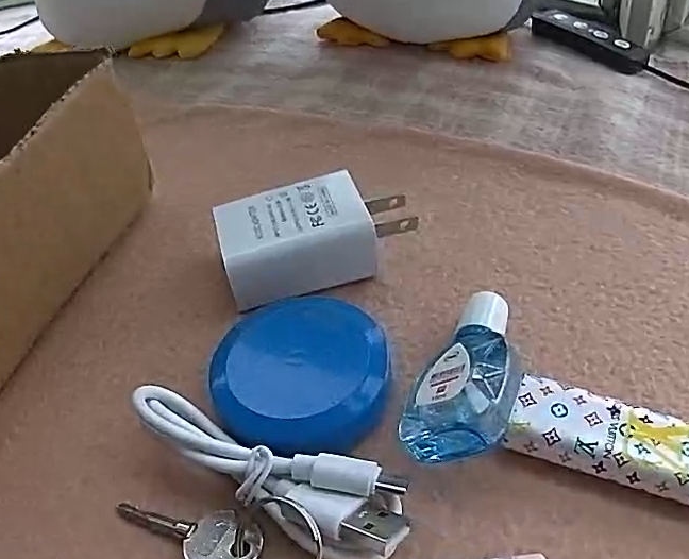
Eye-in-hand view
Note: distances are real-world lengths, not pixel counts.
- the spot at pixel (206, 493) / the spot at pixel (224, 299) distance: 2.8 in
- more distant: the spot at pixel (236, 541) or the spot at pixel (224, 299): The spot at pixel (224, 299)
- camera-to-spot at pixel (343, 294) distance: 8.2 in
- viewer distance to the spot at pixel (353, 437): 6.4 in
- viewer distance to the spot at pixel (245, 427): 6.4 in
- estimated depth of the spot at pixel (206, 493): 6.3 in
- the spot at pixel (83, 477) observed depth: 6.6 in
